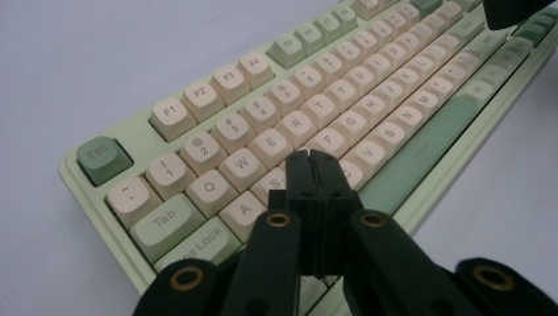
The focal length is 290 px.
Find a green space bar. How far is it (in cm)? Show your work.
Position in the image: (386, 191)
Endpoints: (408, 142), (432, 165)
Size in pixels = sqrt((432 - 408)^2 + (165 - 142)^2) = 33 px
Physical size ≈ 1.7 cm
Distance from the camera = focal length * physical size / size in pixels = 290 * 1.7 / 33 = 14.9 cm
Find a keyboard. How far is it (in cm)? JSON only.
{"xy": [386, 82], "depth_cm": 17.7}
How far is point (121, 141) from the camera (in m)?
0.144
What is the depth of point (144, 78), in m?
0.214
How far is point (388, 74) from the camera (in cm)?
18.6
